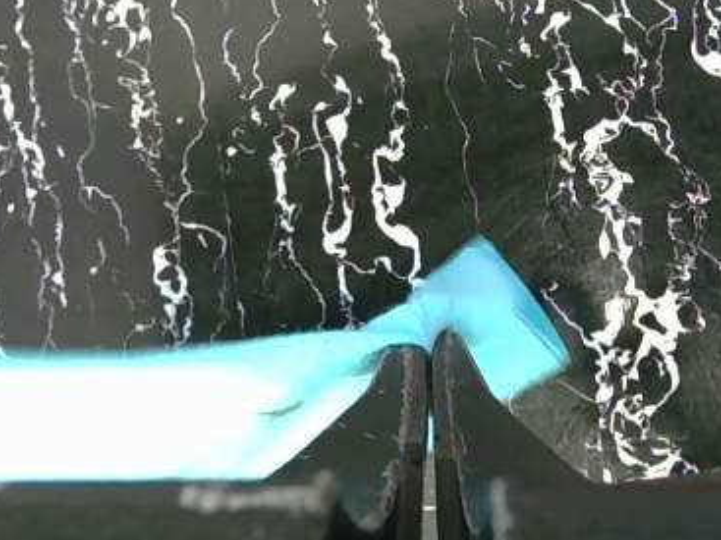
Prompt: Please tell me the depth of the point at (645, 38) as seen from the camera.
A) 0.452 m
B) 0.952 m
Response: A

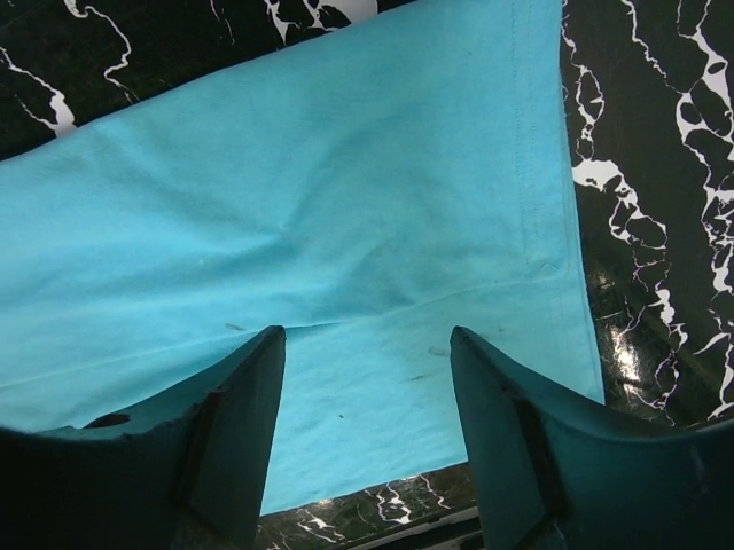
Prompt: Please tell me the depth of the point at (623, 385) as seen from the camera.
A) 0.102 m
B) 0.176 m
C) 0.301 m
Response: C

